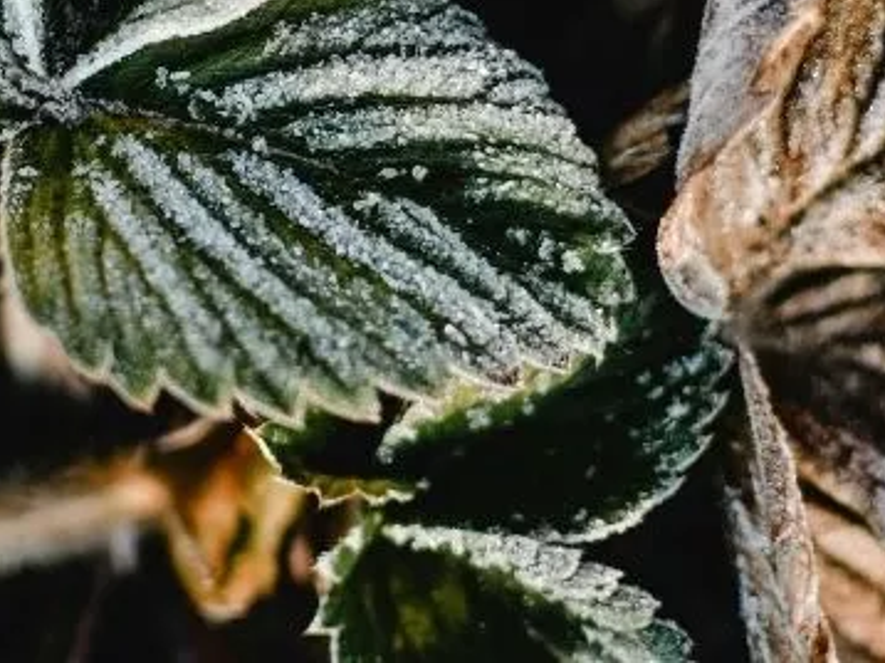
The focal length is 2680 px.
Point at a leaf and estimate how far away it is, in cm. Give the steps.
Location: (315, 211)
Opposite edges: (3, 221), (606, 201)
Size in pixels = √((606 − 3)² + (221 − 201)²) = 603 px
Physical size ≈ 4.6 cm
Distance from the camera = focal length × physical size / size in pixels = 2680 × 4.6 / 603 = 20.4 cm
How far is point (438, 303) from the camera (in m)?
0.203
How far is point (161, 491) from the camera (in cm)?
25.2
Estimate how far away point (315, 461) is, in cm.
21.7
